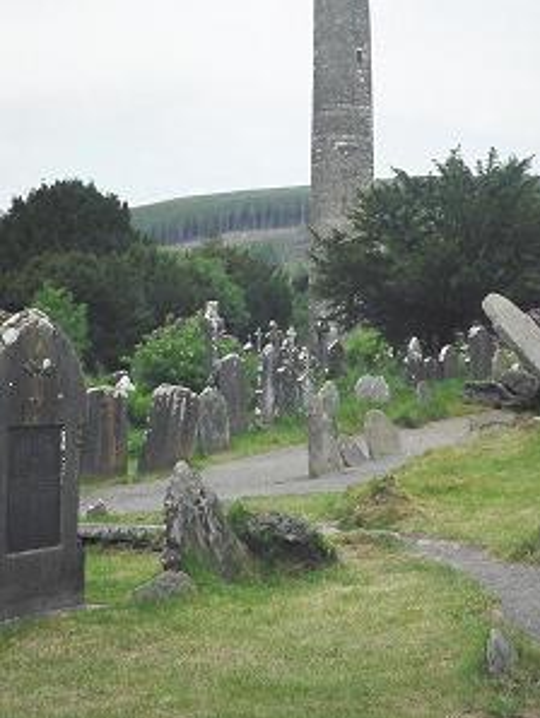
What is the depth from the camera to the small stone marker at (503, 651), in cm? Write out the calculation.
Edge pixels: (497, 627), (497, 676)
Actual size across the line of sight ≈ 24.9 cm
Size in pixels = 676 - 627 = 49 px
Focal length ≈ 1320 px
Distance from the camera = focal length × actual size / size in pixels = 1320 × 24.9 / 49 = 670.8 cm
